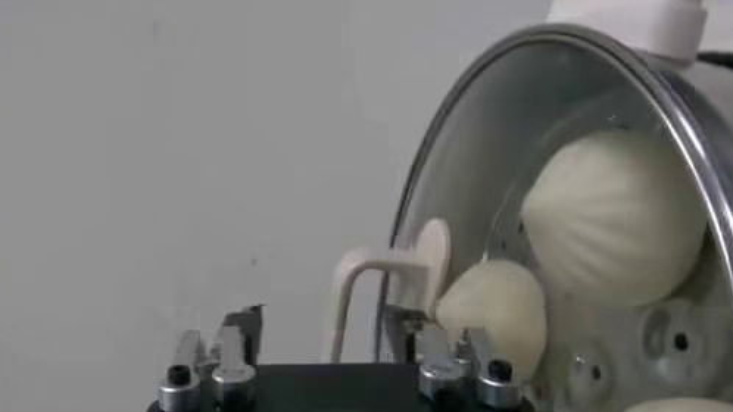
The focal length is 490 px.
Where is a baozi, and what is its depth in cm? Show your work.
Location: (613, 208)
Edges: (583, 137), (646, 304)
Apparent size = sqrt((646 - 583)^2 + (304 - 137)^2) = 178 px
True size: about 7.6 cm
Distance = focal length * true size / apparent size = 490 * 7.6 / 178 = 20.9 cm
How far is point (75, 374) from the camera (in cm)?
53.5
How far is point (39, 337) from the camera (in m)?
0.526
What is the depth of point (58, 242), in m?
0.514
